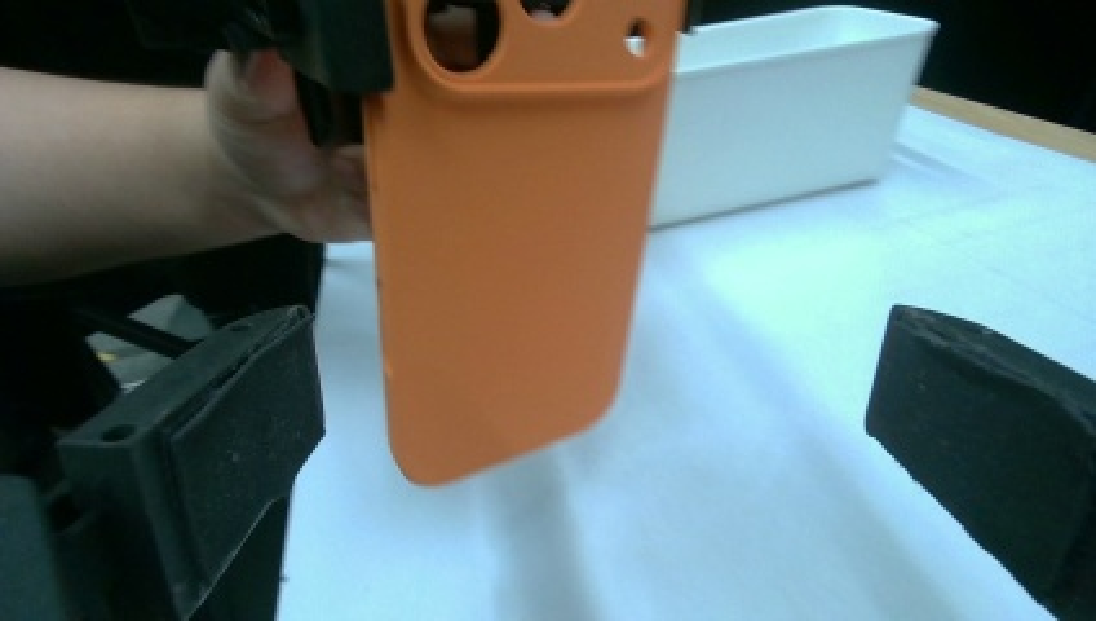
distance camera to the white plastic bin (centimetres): 31.8
